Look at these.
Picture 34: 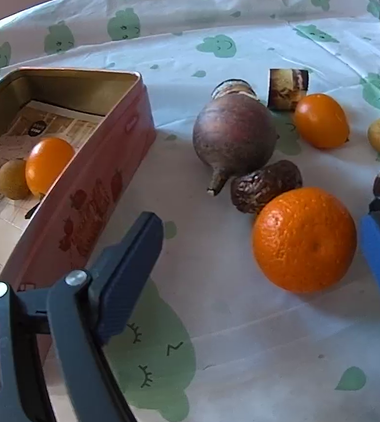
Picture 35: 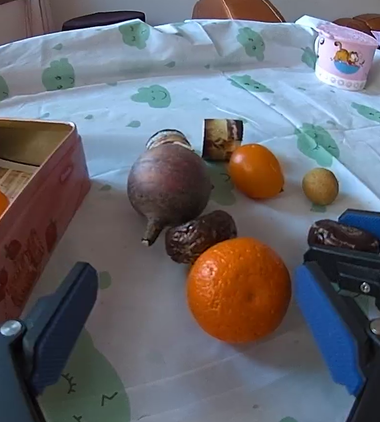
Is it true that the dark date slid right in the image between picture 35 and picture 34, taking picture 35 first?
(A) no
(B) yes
B

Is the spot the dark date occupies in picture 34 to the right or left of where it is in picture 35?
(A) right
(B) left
A

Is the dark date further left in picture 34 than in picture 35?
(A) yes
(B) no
B

